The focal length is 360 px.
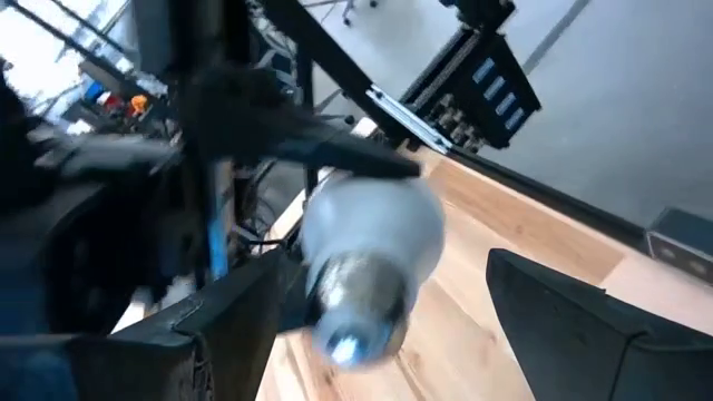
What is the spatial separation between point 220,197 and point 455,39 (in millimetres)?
642

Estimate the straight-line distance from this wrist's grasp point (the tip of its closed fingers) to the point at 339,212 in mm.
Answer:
29

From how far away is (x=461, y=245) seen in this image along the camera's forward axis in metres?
0.433

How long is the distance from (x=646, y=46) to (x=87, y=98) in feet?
12.942

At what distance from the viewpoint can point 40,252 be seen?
0.091 metres

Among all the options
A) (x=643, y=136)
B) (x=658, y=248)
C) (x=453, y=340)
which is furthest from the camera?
(x=643, y=136)

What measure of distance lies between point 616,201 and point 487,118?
729 mm

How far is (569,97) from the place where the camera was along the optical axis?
56.05 inches

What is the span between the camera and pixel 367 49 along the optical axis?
322.8cm

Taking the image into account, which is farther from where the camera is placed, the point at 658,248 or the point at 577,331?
the point at 658,248

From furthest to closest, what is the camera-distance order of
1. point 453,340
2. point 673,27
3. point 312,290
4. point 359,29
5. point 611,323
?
point 359,29 > point 673,27 > point 453,340 > point 312,290 > point 611,323

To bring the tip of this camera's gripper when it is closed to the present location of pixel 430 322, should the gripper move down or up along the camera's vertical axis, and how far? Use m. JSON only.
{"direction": "down", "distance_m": 0.115}

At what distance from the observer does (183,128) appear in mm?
136

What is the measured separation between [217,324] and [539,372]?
0.070 m

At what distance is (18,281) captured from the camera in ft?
0.292

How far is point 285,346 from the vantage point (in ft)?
1.816

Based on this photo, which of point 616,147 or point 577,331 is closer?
point 577,331

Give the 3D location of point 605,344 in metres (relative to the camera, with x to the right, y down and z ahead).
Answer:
(0.043, 0.025, 0.062)

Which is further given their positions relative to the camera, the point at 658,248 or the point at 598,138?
the point at 598,138

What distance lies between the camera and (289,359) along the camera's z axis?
1.747 ft

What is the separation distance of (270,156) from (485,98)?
60.7 cm

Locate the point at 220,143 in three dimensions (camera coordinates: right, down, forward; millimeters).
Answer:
(-48, -21, 125)

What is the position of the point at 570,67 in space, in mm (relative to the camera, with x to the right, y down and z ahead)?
(892, -573, 1501)

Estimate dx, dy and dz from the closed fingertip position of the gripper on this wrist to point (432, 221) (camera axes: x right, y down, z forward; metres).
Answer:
(0.016, -0.013, 0.019)

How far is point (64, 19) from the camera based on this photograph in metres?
2.866

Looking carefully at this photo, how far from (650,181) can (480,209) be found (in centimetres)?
96.9

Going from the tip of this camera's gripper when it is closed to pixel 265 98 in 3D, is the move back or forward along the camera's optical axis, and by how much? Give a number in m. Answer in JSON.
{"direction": "forward", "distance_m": 0.029}
